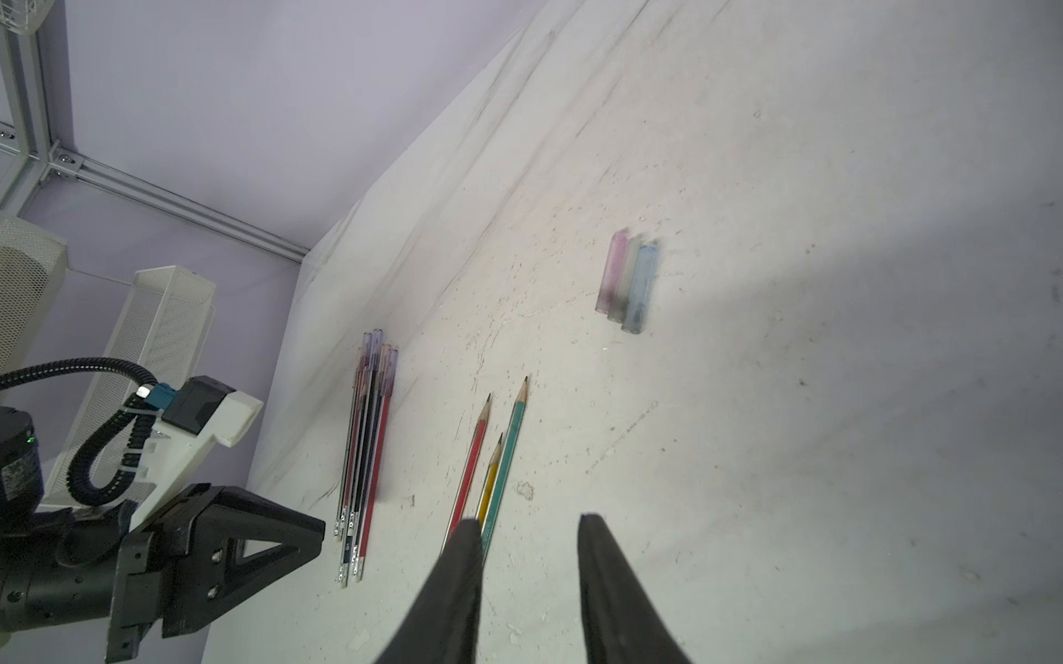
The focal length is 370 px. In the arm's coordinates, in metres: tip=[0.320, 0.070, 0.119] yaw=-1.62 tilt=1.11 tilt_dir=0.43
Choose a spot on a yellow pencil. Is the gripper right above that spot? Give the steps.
Yellow pencil: at (496, 457)
Going straight down, the gripper lands at: (688, 530)
Gap right in the picture: about -0.121 m
Gap up in the picture: about 0.039 m
Picture right, in the arm's axes = (cos(yaw), sin(yaw)) = (cos(-1.62), sin(-1.62)) = (-0.049, -0.999)
Picture up, in the arm's axes = (-sin(yaw), cos(yaw)) = (0.999, -0.049)
Move = gap right * picture right + gap up * picture up = -0.121 * (-0.049, -0.999) + 0.039 * (0.999, -0.049) = (0.045, 0.119) m
Goal = tip + move = (0.320, 0.070) + (0.045, 0.119) = (0.365, 0.189) m
Length of the move = sqrt(0.045^2 + 0.119^2) = 0.127 m
Lined up (within 0.02 m)? 0.127 >= 0.02, so no
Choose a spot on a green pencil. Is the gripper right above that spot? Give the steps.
Green pencil: at (522, 397)
Going straight down, the gripper lands at: (688, 530)
Gap right in the picture: about -0.096 m
Gap up in the picture: about 0.073 m
Picture right, in the arm's axes = (cos(yaw), sin(yaw)) = (cos(-1.62), sin(-1.62)) = (-0.049, -0.999)
Picture up, in the arm's axes = (-sin(yaw), cos(yaw)) = (0.999, -0.049)
Move = gap right * picture right + gap up * picture up = -0.096 * (-0.049, -0.999) + 0.073 * (0.999, -0.049) = (0.078, 0.092) m
Goal = tip + move = (0.320, 0.070) + (0.078, 0.092) = (0.398, 0.162) m
Length of the move = sqrt(0.078^2 + 0.092^2) = 0.121 m
Lined up (within 0.02 m)? 0.121 >= 0.02, so no
